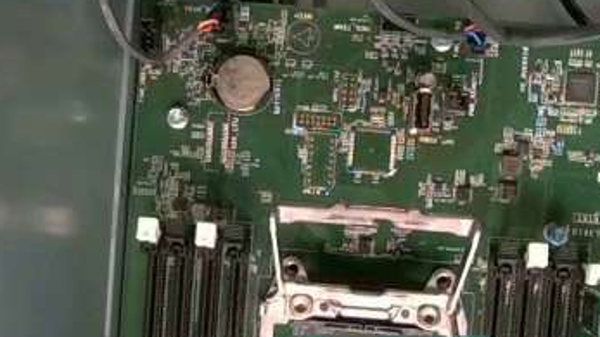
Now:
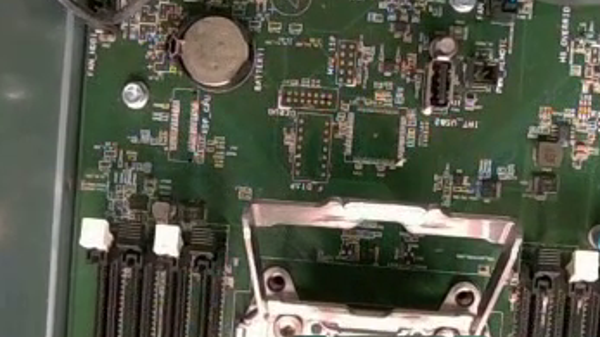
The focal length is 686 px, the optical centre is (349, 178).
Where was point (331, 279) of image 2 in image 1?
[335, 265]
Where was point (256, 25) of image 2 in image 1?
[275, 61]
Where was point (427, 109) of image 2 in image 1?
[413, 130]
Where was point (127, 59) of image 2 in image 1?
[171, 89]
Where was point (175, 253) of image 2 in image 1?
[212, 245]
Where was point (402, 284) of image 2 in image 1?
[393, 270]
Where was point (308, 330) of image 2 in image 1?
[317, 309]
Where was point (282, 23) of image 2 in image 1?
[296, 59]
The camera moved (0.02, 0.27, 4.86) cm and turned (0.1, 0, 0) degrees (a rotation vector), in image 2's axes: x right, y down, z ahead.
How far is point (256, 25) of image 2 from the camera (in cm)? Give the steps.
In image 1: (275, 61)
Lens distortion: small
Corrected for the turn = (275, 61) rotated by (-0.1, 0, 0) degrees = (275, 62)
Shift in y = 62 - 25 = 37 px
Pixels from centre = 62 - 178 = -116 px
Depth = (focal length × move down - pixels from centre × move ahead) / shift = (686 × 0.27 - (-116) × 4.86) / 37 = (185.22 - (-563.76)) / 37 = 748.98 / 37 = 20.2 cm
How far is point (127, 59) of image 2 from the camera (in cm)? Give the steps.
In image 1: (171, 89)
Lens distortion: small
Corrected for the turn = (171, 89) rotated by (-0.1, 0, 0) degrees = (171, 90)
Shift in x = 171 - 127 = 44 px
Pixels from centre = 171 - 349 = -178 px
Depth = (focal length × move right - pixels from centre × move ahead) / shift = (686 × 0.02 - (-178) × 4.86) / 44 = (13.72 - (-865.08)) / 44 = 878.8 / 44 = 20.0 cm
